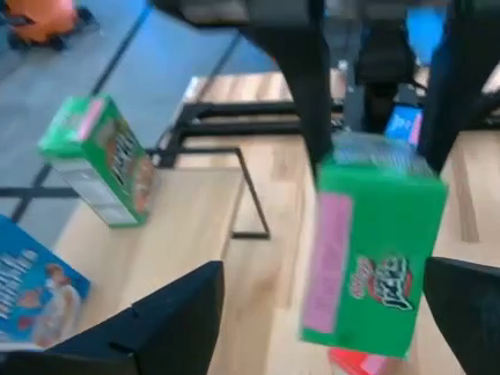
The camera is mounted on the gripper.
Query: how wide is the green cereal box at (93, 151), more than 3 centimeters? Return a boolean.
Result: True
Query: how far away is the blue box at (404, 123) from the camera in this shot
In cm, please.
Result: 48.1 centimeters.
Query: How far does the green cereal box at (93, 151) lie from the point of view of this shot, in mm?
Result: 330 millimeters.
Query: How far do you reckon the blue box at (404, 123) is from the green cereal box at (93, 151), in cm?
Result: 36.1 centimeters.
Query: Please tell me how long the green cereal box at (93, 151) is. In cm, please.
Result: 12.3 centimeters.
